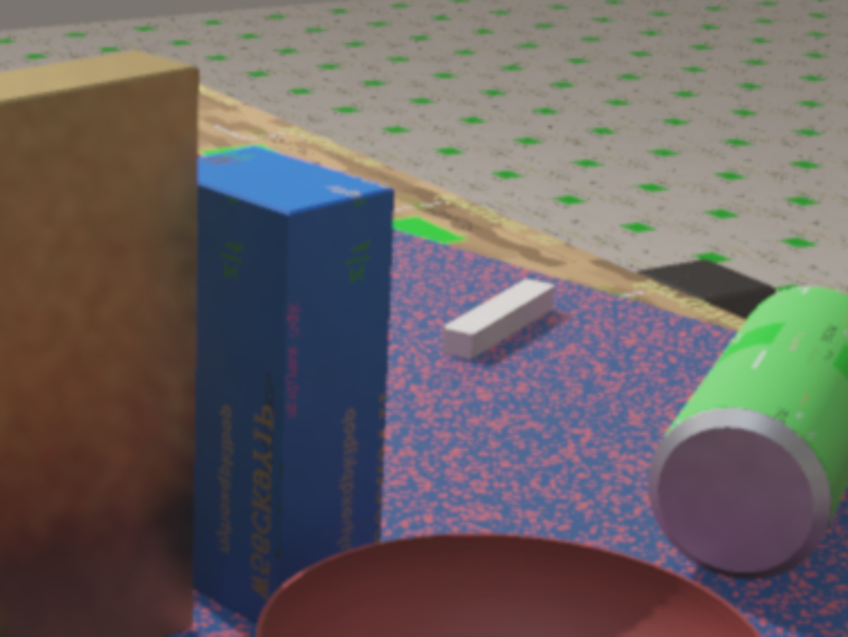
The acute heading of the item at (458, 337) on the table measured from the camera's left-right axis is 61 deg.
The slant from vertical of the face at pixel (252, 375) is 0 deg.
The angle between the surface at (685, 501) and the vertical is 0 deg.
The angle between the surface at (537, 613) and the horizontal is 44 deg.
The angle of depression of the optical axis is 19 deg.
